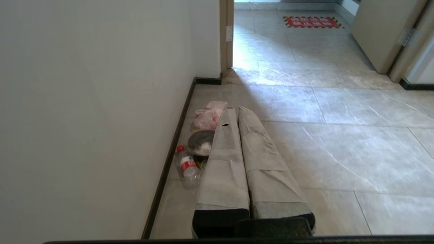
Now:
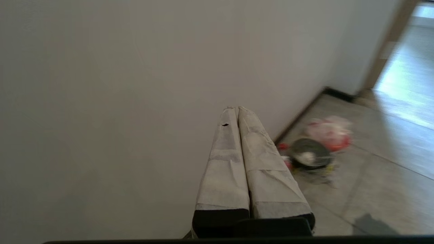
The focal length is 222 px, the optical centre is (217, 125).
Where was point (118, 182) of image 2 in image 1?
[108, 145]
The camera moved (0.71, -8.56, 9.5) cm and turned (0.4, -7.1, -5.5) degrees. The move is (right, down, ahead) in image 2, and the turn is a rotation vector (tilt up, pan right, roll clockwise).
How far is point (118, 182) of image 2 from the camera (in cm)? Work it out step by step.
In image 1: (108, 145)
Lens distortion: small
Without the rotation = (108, 145) rotated by (-0.4, 7.1, 5.5) degrees = (139, 137)
Shift in y = 137 − 182 = -45 px
Pixels from centre = 137 − 125 = 12 px
Depth = (focal length × move down − pixels from centre × move ahead) / shift = (222 × (-8.56) − 12 × 9.5) / (-45) = (-1900.32 − 114) / (-45) = -2014.32 / (-45) = 44.8 cm
